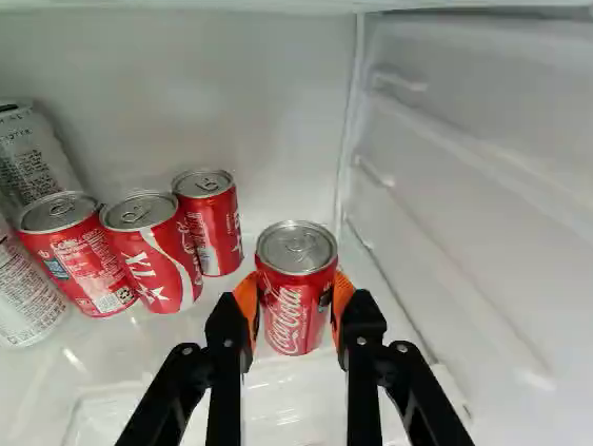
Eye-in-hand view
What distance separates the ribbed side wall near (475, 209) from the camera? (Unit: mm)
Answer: 167 millimeters
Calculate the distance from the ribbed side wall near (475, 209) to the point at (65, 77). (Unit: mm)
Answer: 347 millimeters
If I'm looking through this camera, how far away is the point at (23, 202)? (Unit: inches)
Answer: 8.5 inches
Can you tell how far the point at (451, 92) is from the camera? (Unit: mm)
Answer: 180 millimeters
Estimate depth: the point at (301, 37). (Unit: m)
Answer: 0.247 meters
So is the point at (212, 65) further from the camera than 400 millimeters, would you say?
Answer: no
